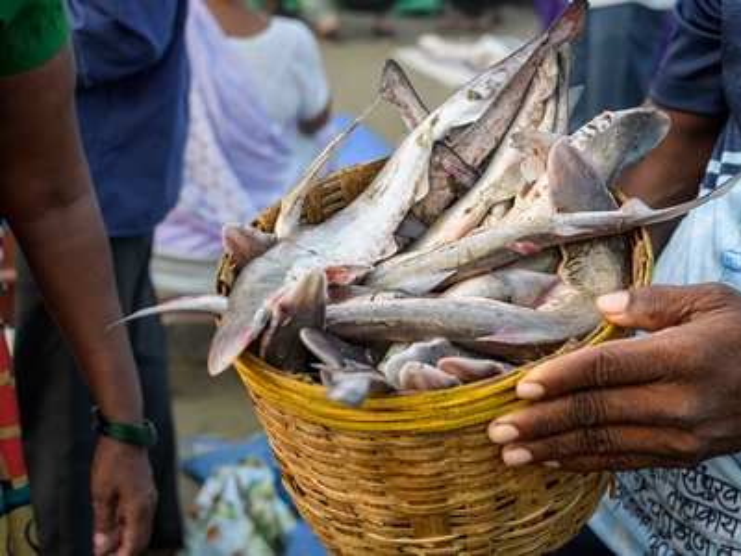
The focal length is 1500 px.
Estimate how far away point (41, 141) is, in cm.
135.3
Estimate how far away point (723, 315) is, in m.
1.116
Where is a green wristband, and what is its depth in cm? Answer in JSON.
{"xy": [125, 430], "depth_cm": 146.1}
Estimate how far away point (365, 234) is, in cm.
125.5
